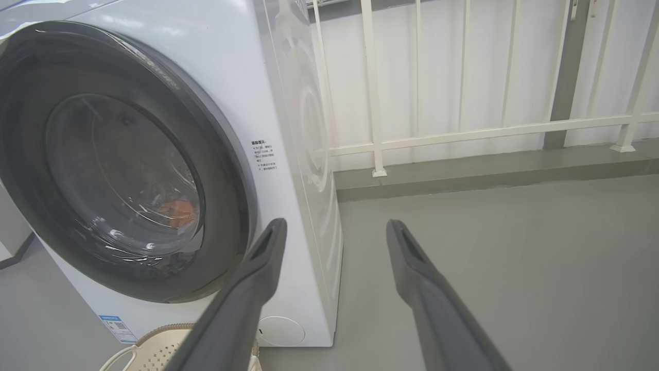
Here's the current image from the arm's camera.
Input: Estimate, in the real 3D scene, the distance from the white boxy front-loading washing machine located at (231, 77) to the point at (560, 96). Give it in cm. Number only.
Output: 147.3
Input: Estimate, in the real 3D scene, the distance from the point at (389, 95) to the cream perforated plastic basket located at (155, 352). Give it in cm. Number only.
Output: 131.9
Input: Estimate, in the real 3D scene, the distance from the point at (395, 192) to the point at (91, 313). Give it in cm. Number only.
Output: 127.2
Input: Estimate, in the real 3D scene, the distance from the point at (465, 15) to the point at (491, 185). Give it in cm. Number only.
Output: 73.9
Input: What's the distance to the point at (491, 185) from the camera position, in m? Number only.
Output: 1.144
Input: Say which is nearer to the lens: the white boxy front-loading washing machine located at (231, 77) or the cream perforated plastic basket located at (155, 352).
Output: white boxy front-loading washing machine
